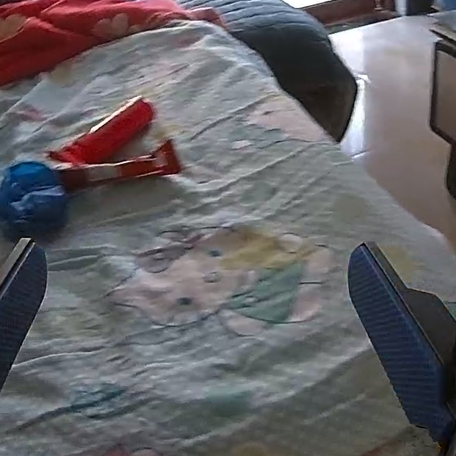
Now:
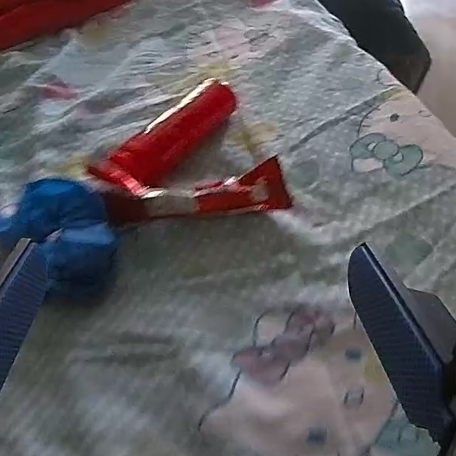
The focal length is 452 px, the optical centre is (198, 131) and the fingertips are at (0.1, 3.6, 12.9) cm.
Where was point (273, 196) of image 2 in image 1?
[169, 164]
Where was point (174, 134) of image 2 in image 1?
[110, 133]
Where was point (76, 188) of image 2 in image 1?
[43, 168]
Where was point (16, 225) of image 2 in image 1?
[1, 192]
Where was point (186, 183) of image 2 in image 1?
[115, 161]
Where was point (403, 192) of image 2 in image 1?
[263, 158]
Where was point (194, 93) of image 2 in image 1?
[124, 107]
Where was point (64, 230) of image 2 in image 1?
[33, 192]
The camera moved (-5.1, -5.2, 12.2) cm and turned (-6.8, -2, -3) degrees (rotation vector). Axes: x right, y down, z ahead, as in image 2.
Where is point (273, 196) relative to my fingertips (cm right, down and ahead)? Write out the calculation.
Same point in image 1: (169, 164)
Lens distortion: small
Without the rotation = (169, 164) rotated by (6.8, 2, 3) degrees = (185, 109)
Disparity in x = 185 - 273 = -88 px
Pixels from centre = 185 - 198 = -13 px
Depth = (focal length · move right - pixels from centre · move ahead) / disparity = (452 · (-5.1) - (-13) · 12.2) / (-88) = (-2305.2 - (-158.6)) / (-88) = -2146.6 / (-88) = 24.4 cm
Right of the camera = (x - centre x) · depth / focal length = (273 - 198) · 24.4 / 452 = 4.0 cm
Down from the camera = (y - centre y) · depth / focal length = (196 - 131) · 24.4 / 452 = 3.5 cm
From the fingertips = (right, down, depth) - fingertips = (4.0, 3.5, 24.4) - (0.1, 3.6, 12.9) = (3.9, -0.1, 11.5) cm
Between the fingers? no
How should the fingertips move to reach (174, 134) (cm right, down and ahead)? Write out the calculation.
Same point in image 1: (110, 133)
Lens distortion: small
Without the rotation = (110, 133) rotated by (6.8, 2, 3) degrees = (127, 75)
Disparity in y = 75 - 134 = -59 px
Pixels from centre = 75 - 131 = -56 px
Depth = (focal length · move down - pixels from centre · move ahead) / disparity = (452 · (-5.2) - (-56) · 12.2) / (-59) = (-2350.4 - (-683.2)) / (-59) = -1667.2 / (-59) = 28.3 cm
Right of the camera = (x - centre x) · depth / focal length = (174 - 198) · 28.3 / 452 = -1.5 cm
Down from the camera = (y - centre y) · depth / focal length = (134 - 131) · 28.3 / 452 = 0.2 cm
From the fingertips = (right, down, depth) - fingertips = (-1.5, 0.2, 28.3) - (0.1, 3.6, 12.9) = (-1.6, -3.4, 15.4) cm
Between the fingers? no
